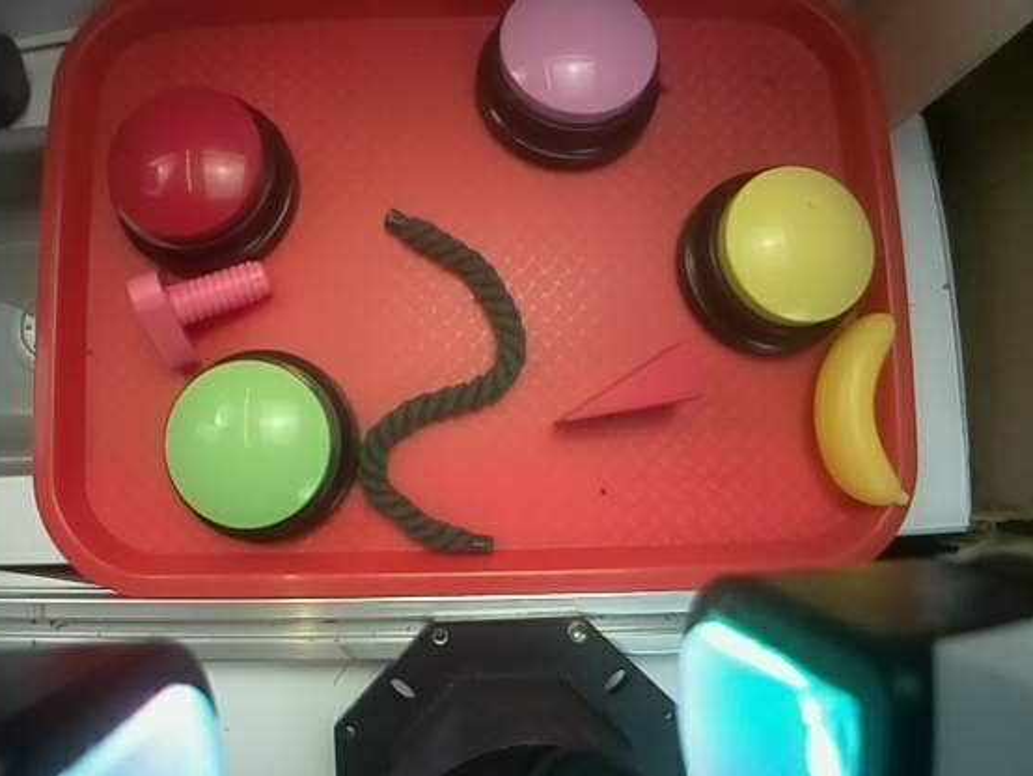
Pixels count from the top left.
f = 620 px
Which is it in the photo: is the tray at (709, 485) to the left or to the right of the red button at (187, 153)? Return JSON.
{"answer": "right"}
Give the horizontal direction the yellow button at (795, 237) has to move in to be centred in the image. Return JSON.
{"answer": "left"}
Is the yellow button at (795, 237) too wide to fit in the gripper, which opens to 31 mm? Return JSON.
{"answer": true}
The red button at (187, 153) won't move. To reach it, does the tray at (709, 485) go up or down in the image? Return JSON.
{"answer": "up"}
